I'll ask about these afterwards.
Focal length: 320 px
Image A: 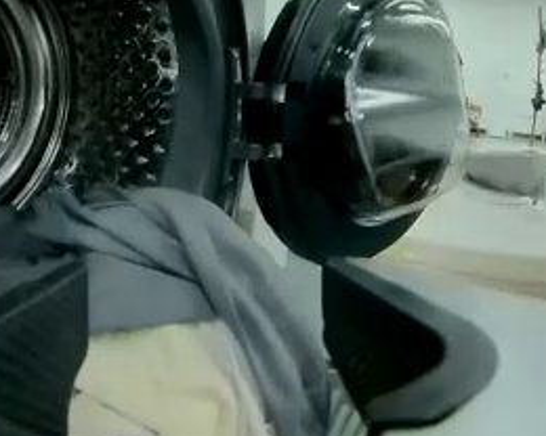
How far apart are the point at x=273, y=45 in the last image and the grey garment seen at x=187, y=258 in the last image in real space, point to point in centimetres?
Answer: ~23.6 cm
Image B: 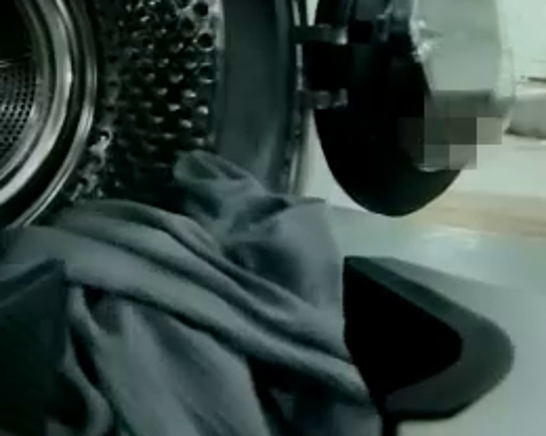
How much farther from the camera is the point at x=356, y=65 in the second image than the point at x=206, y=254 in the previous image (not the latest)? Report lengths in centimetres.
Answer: 6.9 cm
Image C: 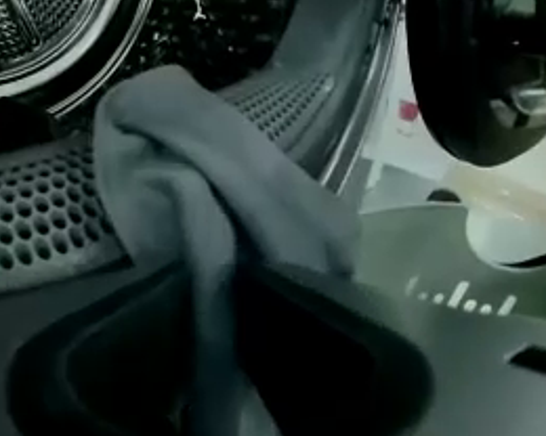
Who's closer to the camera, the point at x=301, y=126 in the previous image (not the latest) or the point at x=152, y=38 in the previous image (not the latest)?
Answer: The point at x=301, y=126 in the previous image (not the latest)
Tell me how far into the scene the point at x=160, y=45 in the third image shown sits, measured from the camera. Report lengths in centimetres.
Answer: ~44.1 cm
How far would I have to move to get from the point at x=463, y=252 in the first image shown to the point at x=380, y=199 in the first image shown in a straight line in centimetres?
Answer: ~113.1 cm
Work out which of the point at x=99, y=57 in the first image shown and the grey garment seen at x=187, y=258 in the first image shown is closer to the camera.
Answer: The grey garment seen at x=187, y=258 in the first image shown
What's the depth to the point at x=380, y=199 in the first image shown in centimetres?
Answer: ~40.4 cm
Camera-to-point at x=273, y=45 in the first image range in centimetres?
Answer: ~30.4 cm
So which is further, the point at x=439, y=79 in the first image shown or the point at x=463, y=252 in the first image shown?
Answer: The point at x=463, y=252 in the first image shown
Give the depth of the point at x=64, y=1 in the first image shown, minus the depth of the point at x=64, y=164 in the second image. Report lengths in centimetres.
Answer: -12.7 cm
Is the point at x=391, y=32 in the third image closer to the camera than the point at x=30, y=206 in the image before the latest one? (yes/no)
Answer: Yes
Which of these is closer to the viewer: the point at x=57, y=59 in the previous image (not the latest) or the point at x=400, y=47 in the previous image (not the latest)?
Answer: The point at x=400, y=47 in the previous image (not the latest)
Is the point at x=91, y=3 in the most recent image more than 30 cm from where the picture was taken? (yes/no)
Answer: Yes
